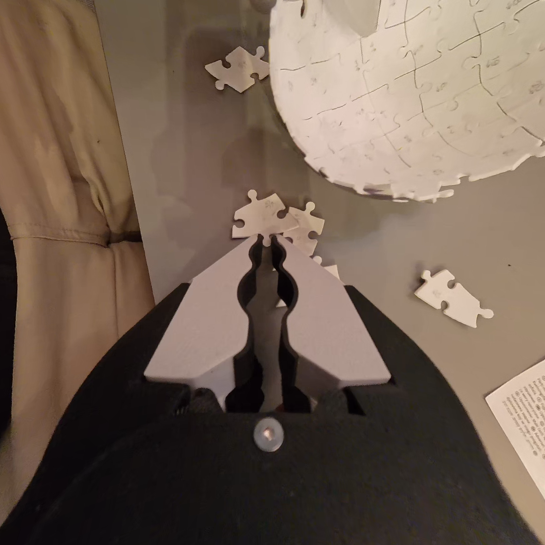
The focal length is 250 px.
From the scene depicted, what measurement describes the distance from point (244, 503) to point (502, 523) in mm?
44

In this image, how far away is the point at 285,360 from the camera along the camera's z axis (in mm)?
77

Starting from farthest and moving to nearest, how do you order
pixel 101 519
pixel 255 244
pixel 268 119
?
pixel 268 119, pixel 255 244, pixel 101 519

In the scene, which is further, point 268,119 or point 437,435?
point 268,119

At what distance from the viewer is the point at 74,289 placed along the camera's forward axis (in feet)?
0.544

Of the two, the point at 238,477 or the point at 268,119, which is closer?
the point at 238,477

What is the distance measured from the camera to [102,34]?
6.06 inches

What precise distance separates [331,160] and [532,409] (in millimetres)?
189

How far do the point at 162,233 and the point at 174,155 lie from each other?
50 mm

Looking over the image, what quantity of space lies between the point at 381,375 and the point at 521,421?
0.531ft

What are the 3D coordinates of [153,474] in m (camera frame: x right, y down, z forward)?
(-0.021, 0.035, 0.045)

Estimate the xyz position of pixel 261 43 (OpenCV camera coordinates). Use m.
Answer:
(-0.007, -0.151, 0.159)

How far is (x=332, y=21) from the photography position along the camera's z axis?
122mm

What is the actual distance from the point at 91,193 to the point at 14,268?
81 millimetres

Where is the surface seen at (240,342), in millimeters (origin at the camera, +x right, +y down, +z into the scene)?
(-9, 20, 73)

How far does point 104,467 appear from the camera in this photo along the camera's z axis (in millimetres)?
46

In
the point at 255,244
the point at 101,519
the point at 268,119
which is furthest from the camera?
the point at 268,119

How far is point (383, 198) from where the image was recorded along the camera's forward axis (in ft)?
0.393

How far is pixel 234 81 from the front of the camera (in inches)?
6.14

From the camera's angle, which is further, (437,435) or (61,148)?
(61,148)

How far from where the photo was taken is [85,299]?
6.68 inches

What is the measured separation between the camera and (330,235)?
0.157 m

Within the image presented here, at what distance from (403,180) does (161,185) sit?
13.7 cm
